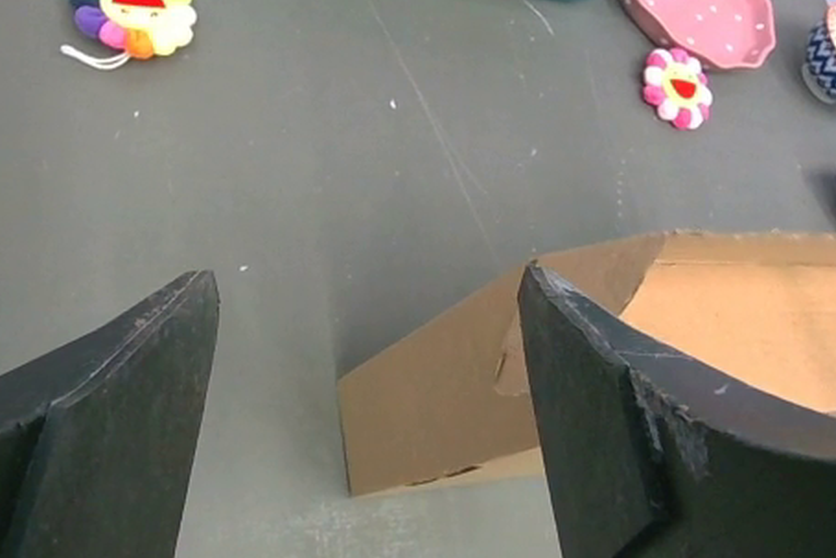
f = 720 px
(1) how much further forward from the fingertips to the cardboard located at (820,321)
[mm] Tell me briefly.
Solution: Approx. 64 mm.
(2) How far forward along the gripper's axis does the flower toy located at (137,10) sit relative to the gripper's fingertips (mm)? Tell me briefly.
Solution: Approximately 263 mm.
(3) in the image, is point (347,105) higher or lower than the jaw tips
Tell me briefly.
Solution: Point (347,105) is higher in the image.
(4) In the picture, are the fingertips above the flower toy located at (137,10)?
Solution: No.
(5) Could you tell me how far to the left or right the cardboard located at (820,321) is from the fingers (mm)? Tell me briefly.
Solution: Around 180 mm right.
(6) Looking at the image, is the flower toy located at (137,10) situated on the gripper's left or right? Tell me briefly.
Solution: The flower toy located at (137,10)? left.
